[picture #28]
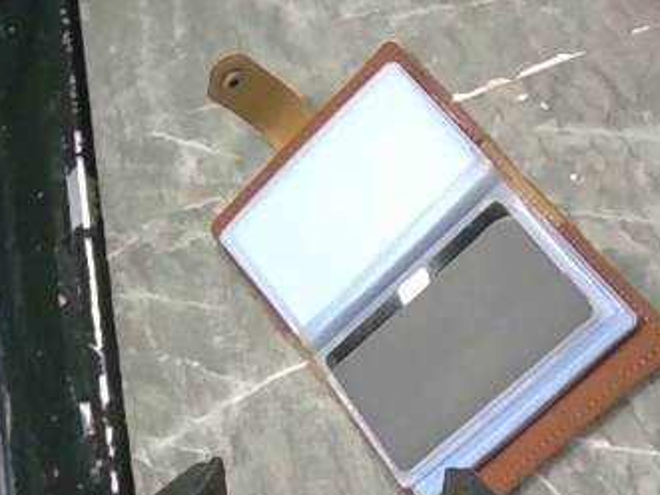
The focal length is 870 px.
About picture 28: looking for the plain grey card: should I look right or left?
right
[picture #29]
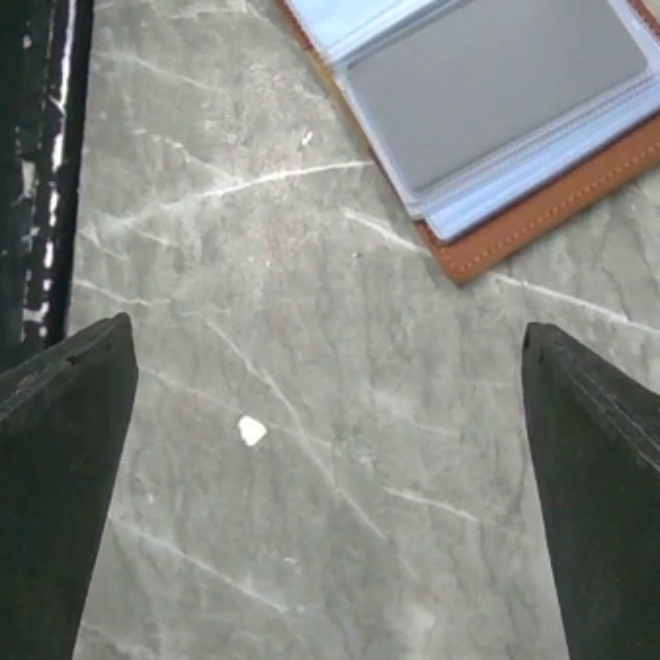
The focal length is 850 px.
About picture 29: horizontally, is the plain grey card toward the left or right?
right
